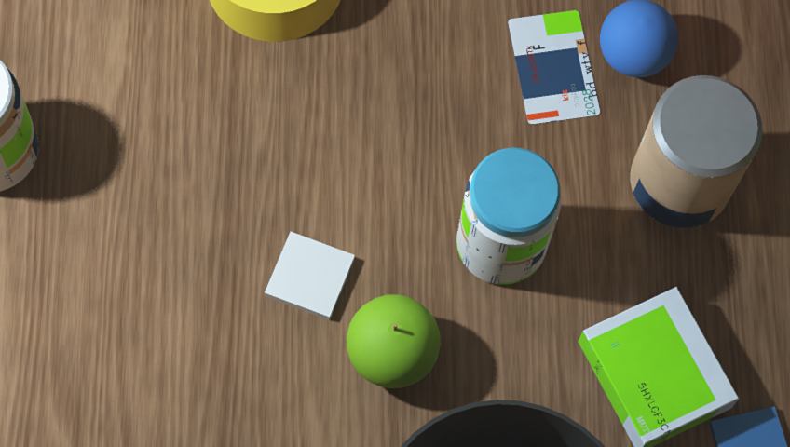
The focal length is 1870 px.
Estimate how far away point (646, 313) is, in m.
1.293
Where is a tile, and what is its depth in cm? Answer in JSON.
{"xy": [309, 276], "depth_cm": 131.6}
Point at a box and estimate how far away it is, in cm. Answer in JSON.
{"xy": [658, 369], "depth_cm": 128.0}
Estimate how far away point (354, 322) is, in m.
1.269
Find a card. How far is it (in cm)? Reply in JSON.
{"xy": [553, 67], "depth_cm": 138.5}
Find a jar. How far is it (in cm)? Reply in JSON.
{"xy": [509, 215], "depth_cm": 122.5}
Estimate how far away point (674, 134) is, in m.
1.252
